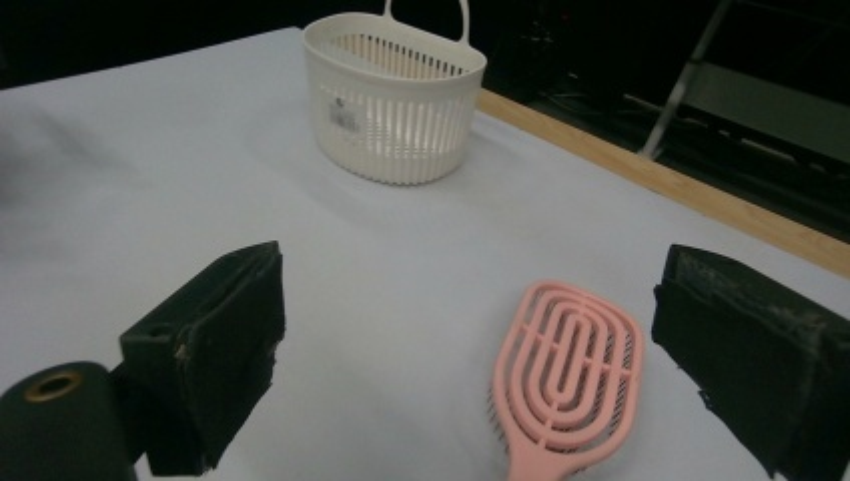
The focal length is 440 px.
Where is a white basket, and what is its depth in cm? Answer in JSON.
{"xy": [401, 133], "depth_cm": 35.0}
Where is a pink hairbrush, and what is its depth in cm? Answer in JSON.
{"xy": [570, 355], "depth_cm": 24.4}
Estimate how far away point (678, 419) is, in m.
0.25
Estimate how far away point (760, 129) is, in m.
1.47
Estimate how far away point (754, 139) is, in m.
1.75
